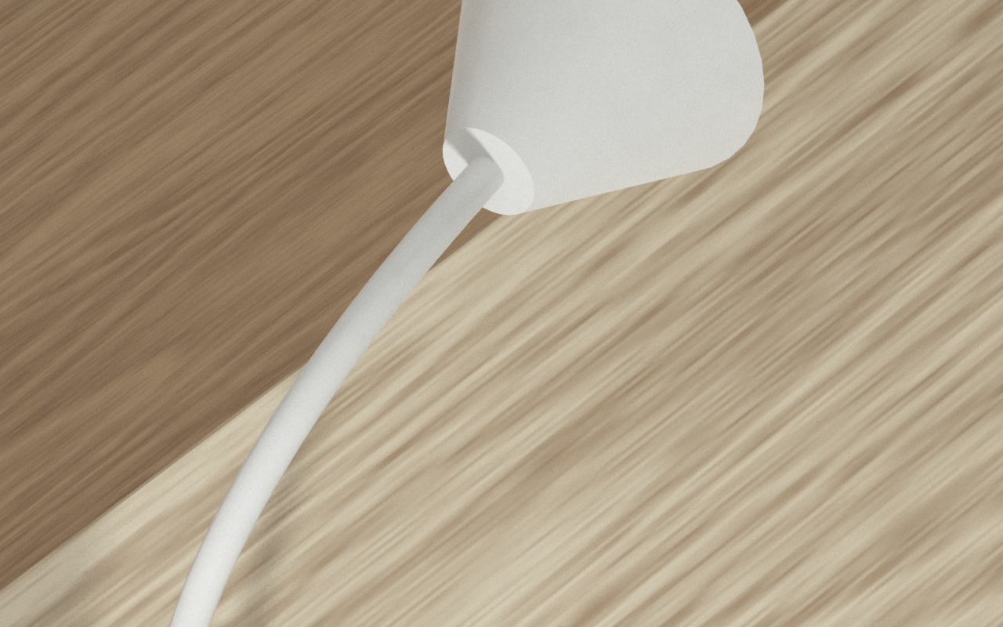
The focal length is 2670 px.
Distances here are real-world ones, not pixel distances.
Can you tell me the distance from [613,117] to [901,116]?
45.3 centimetres

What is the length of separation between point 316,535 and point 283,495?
0.088 feet

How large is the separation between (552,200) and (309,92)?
1.190 m

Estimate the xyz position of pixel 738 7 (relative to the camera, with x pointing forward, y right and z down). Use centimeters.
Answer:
(99.0, 8.8, -11.3)

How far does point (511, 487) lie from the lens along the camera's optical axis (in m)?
1.347

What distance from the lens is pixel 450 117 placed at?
0.991 m

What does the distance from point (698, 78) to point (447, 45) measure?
119.3 centimetres

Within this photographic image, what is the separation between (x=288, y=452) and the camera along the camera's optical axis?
0.941m

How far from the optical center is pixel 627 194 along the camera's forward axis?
54.70 inches

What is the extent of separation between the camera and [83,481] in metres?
2.073

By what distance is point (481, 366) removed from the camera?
1.364 metres

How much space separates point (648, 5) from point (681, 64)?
25 mm

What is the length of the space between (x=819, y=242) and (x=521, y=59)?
0.437 m

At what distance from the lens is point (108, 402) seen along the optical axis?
6.859ft

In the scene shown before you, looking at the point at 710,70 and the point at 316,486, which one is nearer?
the point at 710,70

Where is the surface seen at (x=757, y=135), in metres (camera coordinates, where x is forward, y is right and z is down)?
(1.398, 0.134, -0.093)

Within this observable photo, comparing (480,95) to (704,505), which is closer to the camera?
(480,95)

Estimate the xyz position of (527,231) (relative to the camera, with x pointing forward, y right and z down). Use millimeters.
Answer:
(1384, 14, -42)

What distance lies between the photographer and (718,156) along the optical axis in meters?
1.037

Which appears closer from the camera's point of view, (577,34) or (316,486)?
(577,34)

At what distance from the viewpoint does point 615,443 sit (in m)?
1.353
